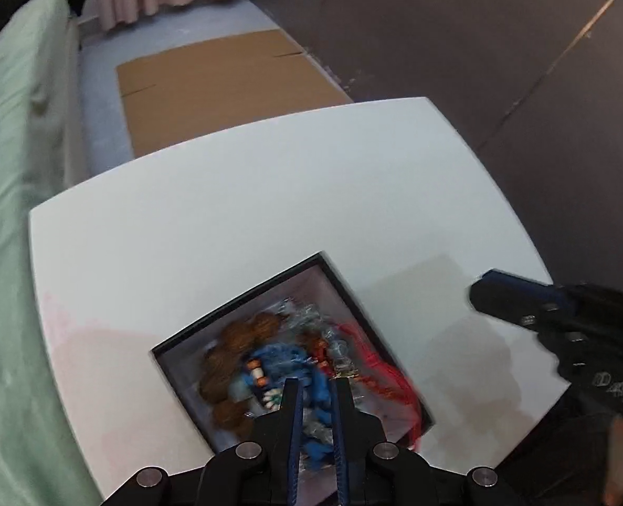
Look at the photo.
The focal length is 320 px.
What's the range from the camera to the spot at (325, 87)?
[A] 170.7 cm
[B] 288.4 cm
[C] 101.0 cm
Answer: C
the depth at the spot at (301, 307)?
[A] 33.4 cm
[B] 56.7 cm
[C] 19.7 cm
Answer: C
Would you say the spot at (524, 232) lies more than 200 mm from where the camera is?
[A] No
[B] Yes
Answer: B
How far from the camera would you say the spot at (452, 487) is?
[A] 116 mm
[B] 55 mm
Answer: B
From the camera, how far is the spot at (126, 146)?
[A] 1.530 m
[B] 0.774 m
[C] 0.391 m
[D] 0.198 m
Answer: B
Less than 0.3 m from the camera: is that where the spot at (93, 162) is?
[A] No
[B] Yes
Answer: A
